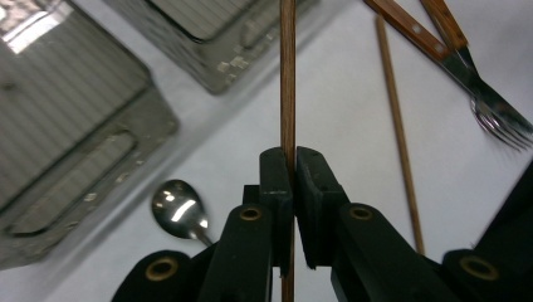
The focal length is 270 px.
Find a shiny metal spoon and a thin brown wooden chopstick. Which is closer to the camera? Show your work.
Shiny metal spoon: pixel (179, 212), depth ≈ 21.1 cm
Thin brown wooden chopstick: pixel (380, 22), depth ≈ 26.4 cm
Compare the depths: 21.1 < 26.4
Closer: shiny metal spoon
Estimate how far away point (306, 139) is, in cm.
23.3
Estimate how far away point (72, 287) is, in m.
0.19
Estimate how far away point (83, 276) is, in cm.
19.6
